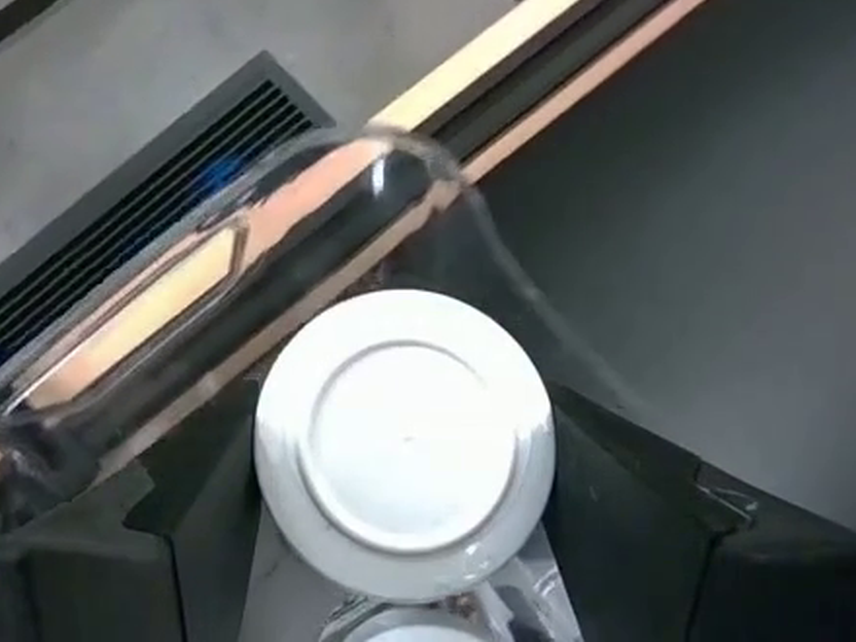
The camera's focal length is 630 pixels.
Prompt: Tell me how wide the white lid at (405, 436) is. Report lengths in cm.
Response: 4.3 centimeters

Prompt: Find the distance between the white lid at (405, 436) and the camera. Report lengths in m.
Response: 0.088 meters

